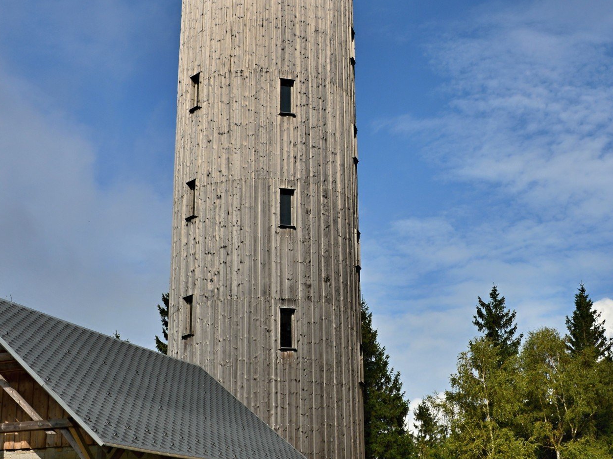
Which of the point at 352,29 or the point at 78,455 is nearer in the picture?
the point at 78,455

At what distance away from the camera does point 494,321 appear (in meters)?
49.0

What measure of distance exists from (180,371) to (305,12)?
12467 millimetres

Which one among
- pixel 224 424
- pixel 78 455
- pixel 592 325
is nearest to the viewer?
pixel 78 455

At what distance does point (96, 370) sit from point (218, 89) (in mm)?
11228

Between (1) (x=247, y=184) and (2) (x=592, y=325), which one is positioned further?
(2) (x=592, y=325)

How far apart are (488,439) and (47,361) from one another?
20584 millimetres

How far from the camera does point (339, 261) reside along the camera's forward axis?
26.1 m

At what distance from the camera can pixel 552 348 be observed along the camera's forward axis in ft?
122

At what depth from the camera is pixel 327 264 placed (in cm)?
2570

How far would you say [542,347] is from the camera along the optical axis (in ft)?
122

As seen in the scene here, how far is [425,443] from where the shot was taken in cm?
5399

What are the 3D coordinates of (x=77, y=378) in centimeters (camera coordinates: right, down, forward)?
(-466, 306, 1749)

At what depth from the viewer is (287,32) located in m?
27.4

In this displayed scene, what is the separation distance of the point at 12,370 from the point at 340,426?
9.70 metres

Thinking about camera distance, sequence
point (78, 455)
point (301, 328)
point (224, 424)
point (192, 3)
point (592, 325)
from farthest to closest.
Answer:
point (592, 325) > point (192, 3) > point (301, 328) > point (224, 424) > point (78, 455)

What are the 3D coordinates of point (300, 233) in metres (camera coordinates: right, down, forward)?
(-0.16, 0.11, 25.54)

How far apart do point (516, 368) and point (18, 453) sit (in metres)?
24.1

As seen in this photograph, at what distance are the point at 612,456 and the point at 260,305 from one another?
20.5m

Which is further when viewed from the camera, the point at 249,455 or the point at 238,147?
the point at 238,147

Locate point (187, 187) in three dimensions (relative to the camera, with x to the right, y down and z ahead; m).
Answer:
(-3.76, -1.32, 27.18)

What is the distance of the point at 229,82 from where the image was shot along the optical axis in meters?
26.9

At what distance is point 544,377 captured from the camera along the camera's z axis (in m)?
35.7
